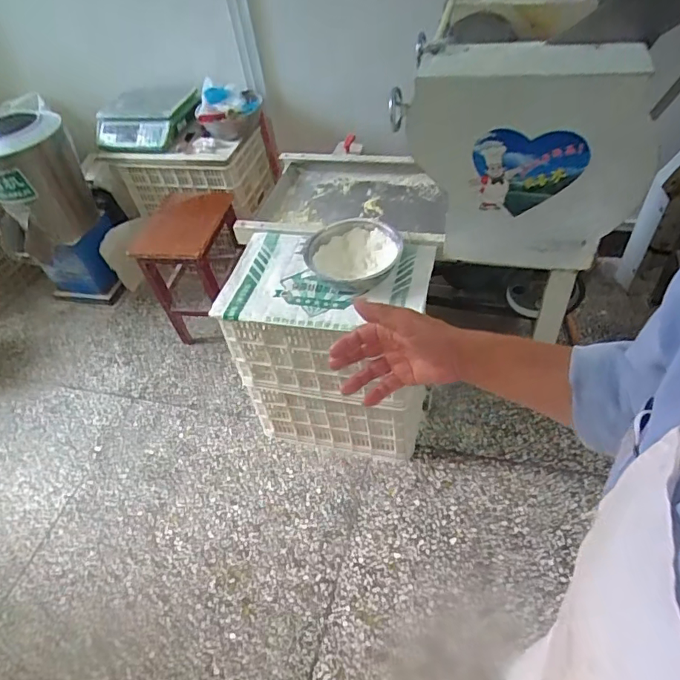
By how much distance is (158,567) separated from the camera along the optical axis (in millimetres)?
1416

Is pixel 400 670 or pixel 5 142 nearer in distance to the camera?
pixel 400 670

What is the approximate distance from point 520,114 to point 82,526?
5.299ft

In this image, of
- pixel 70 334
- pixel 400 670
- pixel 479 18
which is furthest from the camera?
pixel 70 334

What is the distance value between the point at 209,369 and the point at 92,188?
0.95 m

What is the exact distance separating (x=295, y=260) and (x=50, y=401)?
47.34 inches

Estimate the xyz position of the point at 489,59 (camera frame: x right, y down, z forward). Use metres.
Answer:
(0.255, -0.479, 0.838)

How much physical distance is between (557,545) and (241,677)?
2.848 feet

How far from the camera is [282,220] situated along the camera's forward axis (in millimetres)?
1434

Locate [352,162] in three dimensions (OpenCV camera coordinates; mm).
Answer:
(41, -593, 1650)

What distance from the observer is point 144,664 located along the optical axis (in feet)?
4.12

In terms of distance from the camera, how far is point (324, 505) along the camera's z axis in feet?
4.84

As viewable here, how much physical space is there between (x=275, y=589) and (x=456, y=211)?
108.9 centimetres

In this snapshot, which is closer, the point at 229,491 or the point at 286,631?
the point at 286,631

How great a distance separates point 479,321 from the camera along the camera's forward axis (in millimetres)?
1669

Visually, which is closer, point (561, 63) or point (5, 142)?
point (561, 63)

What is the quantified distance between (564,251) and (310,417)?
83.9cm

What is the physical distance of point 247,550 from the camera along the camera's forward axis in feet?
4.67

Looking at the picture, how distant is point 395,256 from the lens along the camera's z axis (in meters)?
1.22

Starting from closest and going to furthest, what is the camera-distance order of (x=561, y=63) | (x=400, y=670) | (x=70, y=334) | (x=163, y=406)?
1. (x=561, y=63)
2. (x=400, y=670)
3. (x=163, y=406)
4. (x=70, y=334)

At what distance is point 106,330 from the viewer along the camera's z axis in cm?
210.9

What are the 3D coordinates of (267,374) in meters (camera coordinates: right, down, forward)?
(-0.204, 0.097, 1.385)

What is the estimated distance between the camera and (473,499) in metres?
1.43
